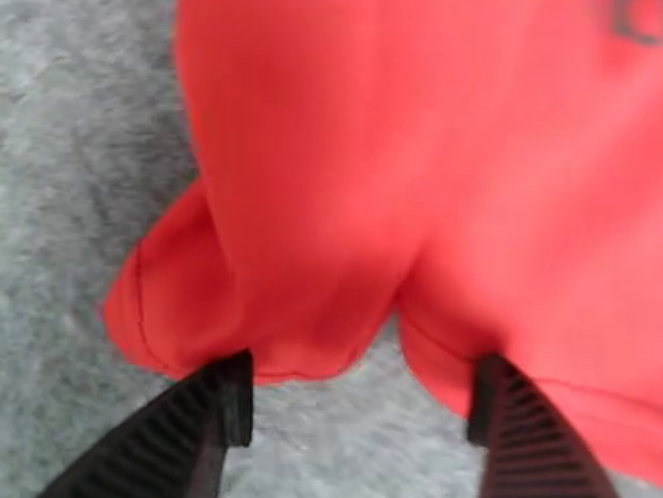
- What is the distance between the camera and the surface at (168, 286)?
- 5.4in
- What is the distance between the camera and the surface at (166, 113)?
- 6.5in
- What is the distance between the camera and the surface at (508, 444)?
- 3.8in
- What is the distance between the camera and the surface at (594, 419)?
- 5.5in
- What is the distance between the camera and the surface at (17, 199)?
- 6.3in
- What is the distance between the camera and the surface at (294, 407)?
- 6.1in
